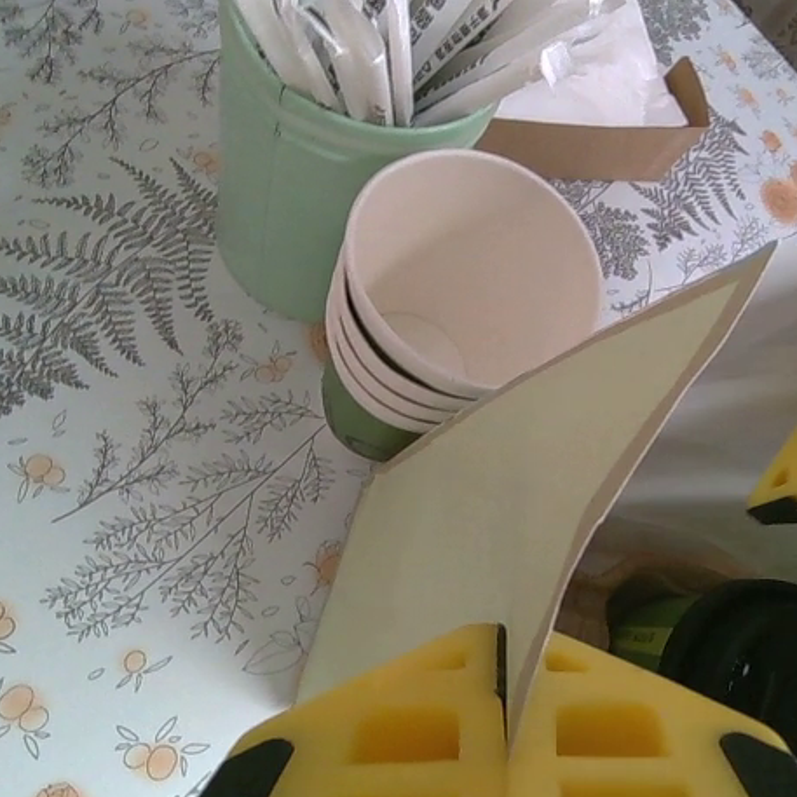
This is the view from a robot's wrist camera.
how much further forward from the gripper tips to the pale-green cup seen at (299, 159)
A rough figure will do. Answer in a sentence.
Counting only the direction the gripper points, the pale-green cup seen at (299, 159) is ahead of the jaw tips by 19cm.
In order to align with the pale-green cup seen at (299, 159), should the arm translate left or right? Answer in a sentence.
To reach the pale-green cup seen at (299, 159), the hand has to go left.
